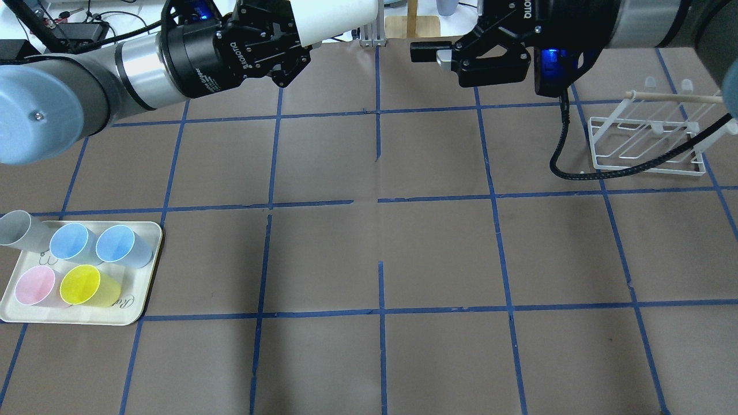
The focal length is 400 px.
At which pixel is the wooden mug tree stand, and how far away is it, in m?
(413, 25), 1.169 m
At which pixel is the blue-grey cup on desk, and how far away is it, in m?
(446, 7), 1.190 m
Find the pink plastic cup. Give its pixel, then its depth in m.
(36, 285), 0.800 m
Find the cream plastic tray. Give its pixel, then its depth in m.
(90, 273), 0.799 m
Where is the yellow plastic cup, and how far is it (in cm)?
(82, 285), 80.6 cm
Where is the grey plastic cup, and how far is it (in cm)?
(19, 230), 83.3 cm
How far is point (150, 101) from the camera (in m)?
0.440
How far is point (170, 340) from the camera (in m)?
0.781
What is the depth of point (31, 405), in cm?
74.6
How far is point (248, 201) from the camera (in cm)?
90.1
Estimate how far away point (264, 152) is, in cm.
94.9
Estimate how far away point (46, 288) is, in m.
0.770
